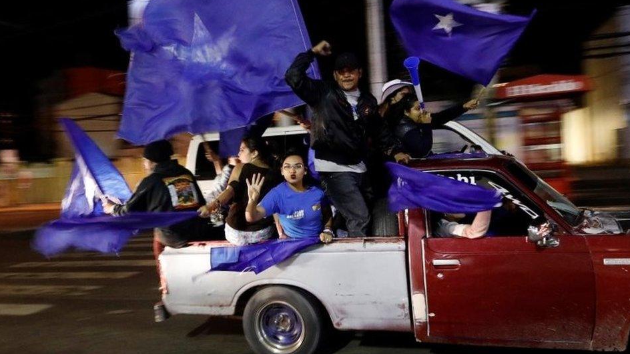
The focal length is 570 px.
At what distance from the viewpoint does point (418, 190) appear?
398 centimetres

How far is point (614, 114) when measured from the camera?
86.0 feet

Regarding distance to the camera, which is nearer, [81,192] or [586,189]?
[81,192]

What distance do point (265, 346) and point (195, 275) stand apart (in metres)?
0.81

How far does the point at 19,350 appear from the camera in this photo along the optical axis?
538 cm

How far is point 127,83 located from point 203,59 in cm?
69

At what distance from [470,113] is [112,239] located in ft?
27.9

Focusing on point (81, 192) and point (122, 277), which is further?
point (122, 277)

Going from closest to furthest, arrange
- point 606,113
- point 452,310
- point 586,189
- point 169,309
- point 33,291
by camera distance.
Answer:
point 452,310
point 169,309
point 33,291
point 586,189
point 606,113

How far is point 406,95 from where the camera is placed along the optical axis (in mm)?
5079

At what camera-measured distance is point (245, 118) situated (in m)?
4.68

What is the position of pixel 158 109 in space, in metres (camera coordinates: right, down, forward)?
(-1.33, -0.58, 4.79)

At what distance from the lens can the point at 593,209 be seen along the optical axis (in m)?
4.99

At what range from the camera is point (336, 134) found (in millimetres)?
4449

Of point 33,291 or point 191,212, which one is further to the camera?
point 33,291

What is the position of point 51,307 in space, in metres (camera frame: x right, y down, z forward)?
(-3.27, 1.61, 7.00)

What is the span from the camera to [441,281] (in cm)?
400

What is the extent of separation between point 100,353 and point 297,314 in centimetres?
203

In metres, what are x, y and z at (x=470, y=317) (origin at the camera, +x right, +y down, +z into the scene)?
(1.09, 0.99, 3.98)

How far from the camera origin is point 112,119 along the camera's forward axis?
80.8 feet

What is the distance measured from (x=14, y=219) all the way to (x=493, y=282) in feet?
62.1

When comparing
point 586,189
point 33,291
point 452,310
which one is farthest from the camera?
point 586,189

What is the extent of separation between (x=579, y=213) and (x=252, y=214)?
2.51 meters
